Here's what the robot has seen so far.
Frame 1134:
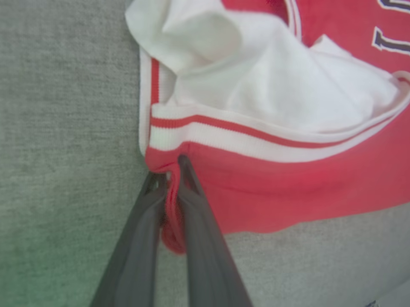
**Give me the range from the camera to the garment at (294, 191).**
12.3 cm.

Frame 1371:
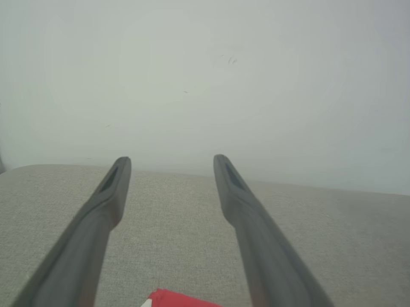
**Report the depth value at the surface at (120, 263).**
25.0 cm.

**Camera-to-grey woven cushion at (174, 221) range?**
32.9 cm.

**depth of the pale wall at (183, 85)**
54.7 cm.

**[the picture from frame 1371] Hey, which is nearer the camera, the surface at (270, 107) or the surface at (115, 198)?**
The surface at (115, 198).

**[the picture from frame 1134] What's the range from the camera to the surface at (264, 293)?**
13.1 cm.

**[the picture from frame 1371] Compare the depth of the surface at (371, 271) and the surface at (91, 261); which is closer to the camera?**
The surface at (91, 261).

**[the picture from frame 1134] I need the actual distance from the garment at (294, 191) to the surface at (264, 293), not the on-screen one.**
6.4 cm.

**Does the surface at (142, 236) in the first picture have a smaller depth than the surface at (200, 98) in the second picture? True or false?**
True.

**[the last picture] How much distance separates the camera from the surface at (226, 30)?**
50.4 cm.

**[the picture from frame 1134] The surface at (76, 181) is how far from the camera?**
7.8 cm.

